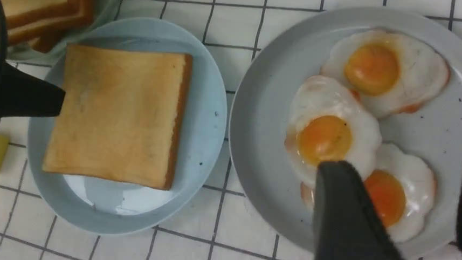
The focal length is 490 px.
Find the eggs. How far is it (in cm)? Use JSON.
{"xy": [325, 136], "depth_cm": 35.2}
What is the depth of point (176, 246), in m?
0.386
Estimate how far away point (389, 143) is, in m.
0.352
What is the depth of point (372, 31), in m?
0.379
